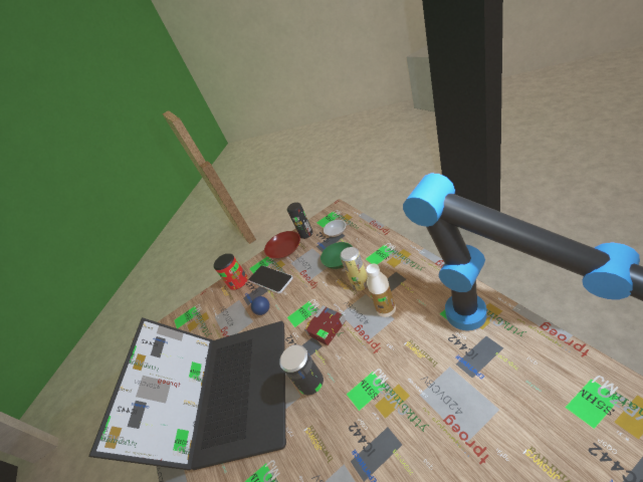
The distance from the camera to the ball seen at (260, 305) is 1017 mm.
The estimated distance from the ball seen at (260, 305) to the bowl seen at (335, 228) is 397 mm.
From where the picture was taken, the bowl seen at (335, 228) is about 1242 mm away.
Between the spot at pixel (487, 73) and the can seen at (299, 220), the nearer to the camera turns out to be the can seen at (299, 220).
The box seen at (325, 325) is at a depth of 913 mm.
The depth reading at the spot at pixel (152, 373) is 853 mm.
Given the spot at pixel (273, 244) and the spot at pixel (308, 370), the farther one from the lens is the spot at pixel (273, 244).
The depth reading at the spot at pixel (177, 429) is 804 mm.
